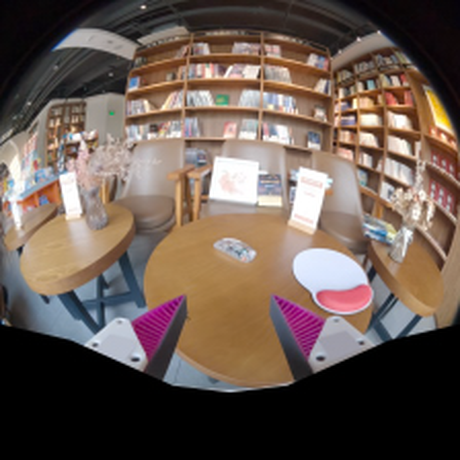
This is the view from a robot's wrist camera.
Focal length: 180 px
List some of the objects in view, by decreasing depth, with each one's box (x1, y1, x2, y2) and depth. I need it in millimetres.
- green book: [216, 94, 228, 105]; 1792 mm
- brown leather chair: [115, 138, 193, 232]; 1212 mm
- brown leather chair: [187, 140, 290, 220]; 1167 mm
- white framed picture: [209, 156, 259, 205]; 1146 mm
- dark book: [257, 175, 283, 207]; 1118 mm
- brown leather chair: [312, 150, 368, 255]; 1082 mm
- white sign stand: [288, 166, 327, 234]; 607 mm
- glass vase: [82, 187, 109, 230]; 516 mm
- white and red mouse pad: [294, 248, 374, 314]; 380 mm
- round wooden side table: [144, 214, 355, 388]; 278 mm

